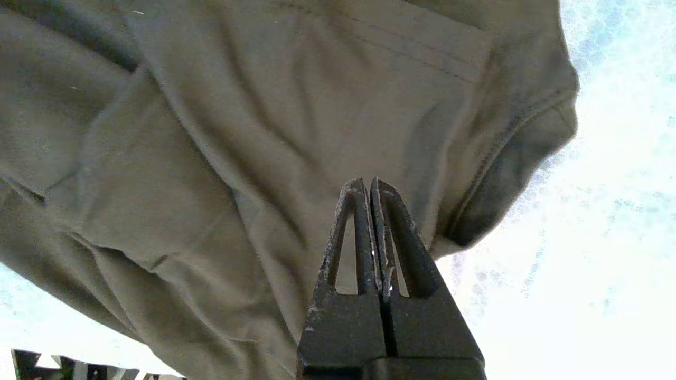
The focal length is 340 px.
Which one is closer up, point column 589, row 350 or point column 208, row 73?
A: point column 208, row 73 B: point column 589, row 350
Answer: A: point column 208, row 73
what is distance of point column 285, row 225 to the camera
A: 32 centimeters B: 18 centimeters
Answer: B: 18 centimeters
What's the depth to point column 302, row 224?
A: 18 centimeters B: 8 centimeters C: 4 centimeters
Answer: A: 18 centimeters
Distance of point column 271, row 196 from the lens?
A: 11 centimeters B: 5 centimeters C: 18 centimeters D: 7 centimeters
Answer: C: 18 centimeters
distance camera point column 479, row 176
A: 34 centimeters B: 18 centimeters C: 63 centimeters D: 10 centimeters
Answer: B: 18 centimeters
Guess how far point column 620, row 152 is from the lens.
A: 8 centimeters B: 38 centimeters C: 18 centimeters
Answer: C: 18 centimeters
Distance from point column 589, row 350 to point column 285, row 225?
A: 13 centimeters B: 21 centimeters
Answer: B: 21 centimeters
